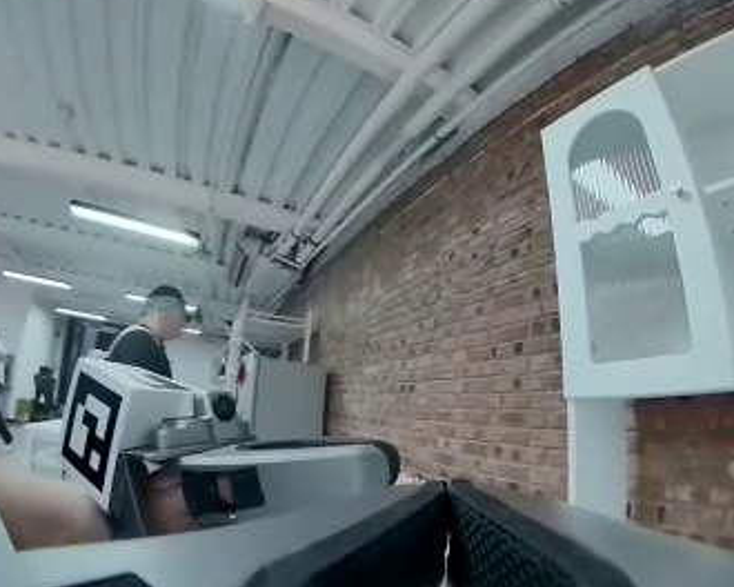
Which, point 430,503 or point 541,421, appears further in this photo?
point 541,421

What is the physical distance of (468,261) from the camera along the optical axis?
53.84 inches

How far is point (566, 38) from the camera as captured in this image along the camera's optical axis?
3.004 feet

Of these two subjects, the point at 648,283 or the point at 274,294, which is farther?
the point at 274,294

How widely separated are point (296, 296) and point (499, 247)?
3.199 m

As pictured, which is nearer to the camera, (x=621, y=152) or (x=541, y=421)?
(x=621, y=152)

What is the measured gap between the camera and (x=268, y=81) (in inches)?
72.41

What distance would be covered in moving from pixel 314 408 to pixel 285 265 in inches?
63.44

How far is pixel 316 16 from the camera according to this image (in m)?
1.273

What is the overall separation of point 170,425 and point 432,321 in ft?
4.604

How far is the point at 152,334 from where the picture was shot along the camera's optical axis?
1.456 metres

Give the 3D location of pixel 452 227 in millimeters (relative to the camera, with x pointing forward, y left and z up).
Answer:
(1524, -392, 312)

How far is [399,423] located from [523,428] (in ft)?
2.596

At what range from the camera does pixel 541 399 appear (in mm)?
902

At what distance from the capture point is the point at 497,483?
38.99 inches

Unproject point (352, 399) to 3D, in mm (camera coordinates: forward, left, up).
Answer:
(2169, 109, -686)

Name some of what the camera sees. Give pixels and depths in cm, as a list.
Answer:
- door (630, 259): 46.7 cm

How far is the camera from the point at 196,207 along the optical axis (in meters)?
2.989
